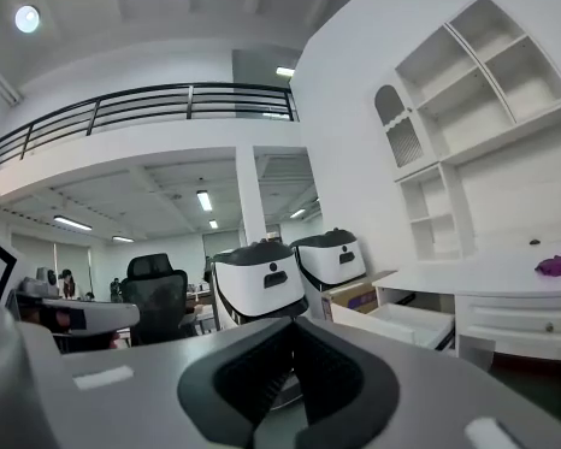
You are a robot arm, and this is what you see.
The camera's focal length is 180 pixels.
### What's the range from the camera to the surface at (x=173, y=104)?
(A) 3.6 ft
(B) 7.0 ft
(B)

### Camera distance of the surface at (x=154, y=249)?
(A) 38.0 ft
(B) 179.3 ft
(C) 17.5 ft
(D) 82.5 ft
(C)

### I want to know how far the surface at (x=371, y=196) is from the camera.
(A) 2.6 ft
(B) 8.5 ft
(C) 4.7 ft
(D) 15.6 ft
(C)

